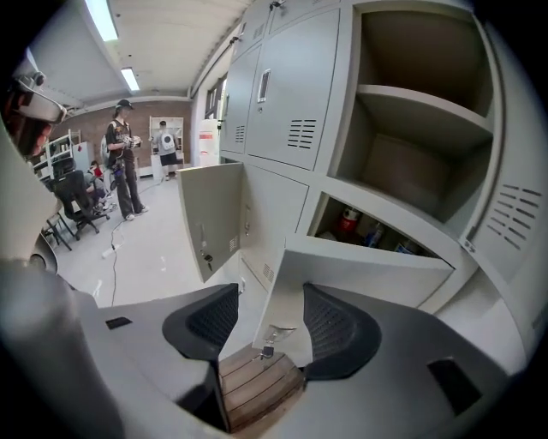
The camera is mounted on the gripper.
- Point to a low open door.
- (360, 266)
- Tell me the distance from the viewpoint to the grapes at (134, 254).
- No grapes visible
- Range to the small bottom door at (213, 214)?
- Around 38.7 centimeters
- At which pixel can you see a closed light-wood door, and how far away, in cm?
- Closed light-wood door not visible
